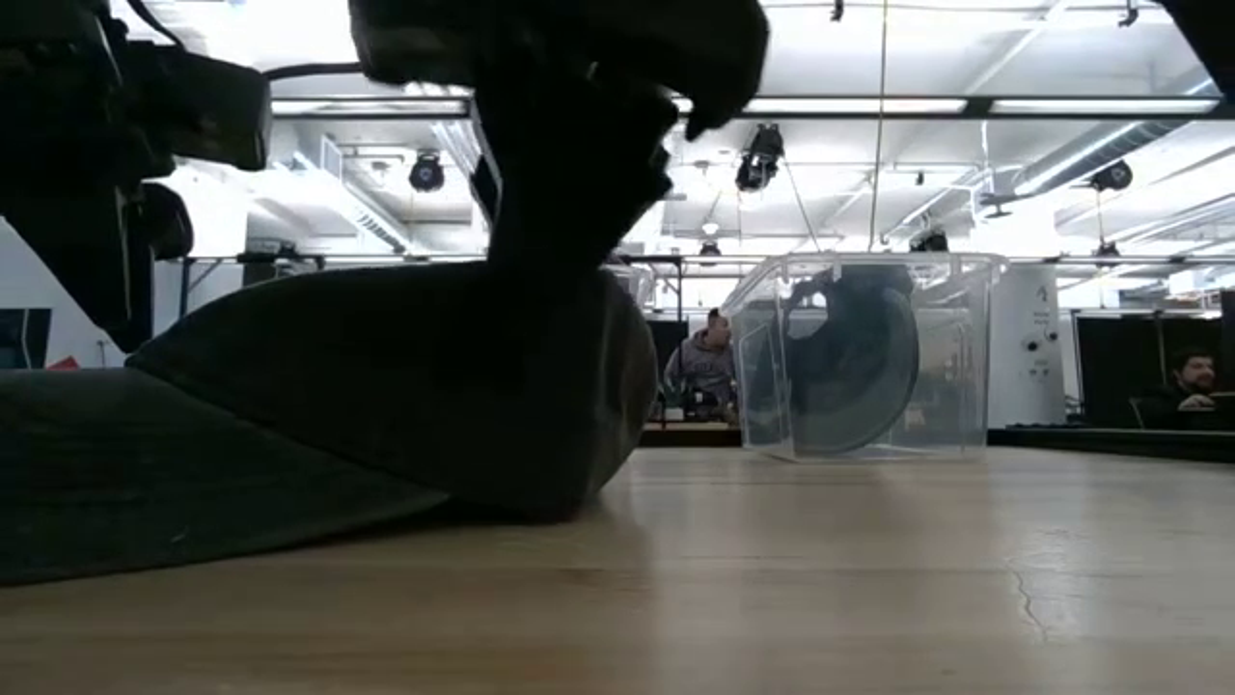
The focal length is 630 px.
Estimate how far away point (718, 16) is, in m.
0.141
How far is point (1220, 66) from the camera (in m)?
0.346
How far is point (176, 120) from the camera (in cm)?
30.3
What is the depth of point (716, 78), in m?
0.141
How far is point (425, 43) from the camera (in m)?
0.211
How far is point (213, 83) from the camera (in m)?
0.293
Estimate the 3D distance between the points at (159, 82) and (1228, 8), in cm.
52.9
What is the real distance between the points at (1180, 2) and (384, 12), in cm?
41.1
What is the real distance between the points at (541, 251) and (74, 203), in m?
0.203
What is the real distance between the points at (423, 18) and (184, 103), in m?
0.173
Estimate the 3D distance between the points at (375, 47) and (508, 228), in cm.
8.7
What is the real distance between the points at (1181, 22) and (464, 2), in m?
0.393
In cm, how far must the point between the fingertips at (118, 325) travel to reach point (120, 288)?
2.3
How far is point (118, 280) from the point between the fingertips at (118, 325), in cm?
2.6
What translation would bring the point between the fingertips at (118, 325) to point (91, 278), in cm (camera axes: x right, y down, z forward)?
0.5, -1.8, -2.0
